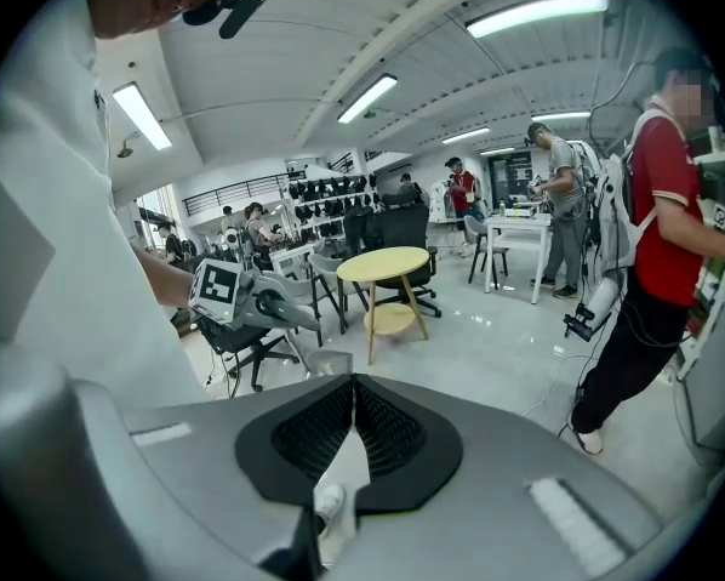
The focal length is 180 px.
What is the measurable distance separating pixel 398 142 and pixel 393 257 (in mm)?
4638

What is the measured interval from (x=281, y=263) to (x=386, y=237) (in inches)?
63.40

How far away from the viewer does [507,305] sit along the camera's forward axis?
1.518 metres

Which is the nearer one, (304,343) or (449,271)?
(304,343)

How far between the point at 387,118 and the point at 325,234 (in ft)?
8.832

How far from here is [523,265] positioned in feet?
7.097

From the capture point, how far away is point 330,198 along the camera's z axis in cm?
325.4

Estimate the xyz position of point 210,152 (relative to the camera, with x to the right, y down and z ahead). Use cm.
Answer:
(-261.7, -238.4, 213.1)

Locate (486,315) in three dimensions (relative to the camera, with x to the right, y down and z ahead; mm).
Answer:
(1116, 231, 1469)

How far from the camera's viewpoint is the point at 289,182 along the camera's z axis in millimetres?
2742

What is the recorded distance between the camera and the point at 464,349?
47.66 inches

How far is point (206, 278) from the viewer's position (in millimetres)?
218

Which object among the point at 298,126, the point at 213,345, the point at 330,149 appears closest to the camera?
the point at 213,345

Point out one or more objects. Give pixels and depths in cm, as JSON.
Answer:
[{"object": "round yellow table", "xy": [386, 265], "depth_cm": 106.7}]

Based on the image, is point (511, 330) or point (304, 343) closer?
point (511, 330)

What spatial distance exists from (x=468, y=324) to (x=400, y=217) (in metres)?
1.172

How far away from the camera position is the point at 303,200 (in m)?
3.059

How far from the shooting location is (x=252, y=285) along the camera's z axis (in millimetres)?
292
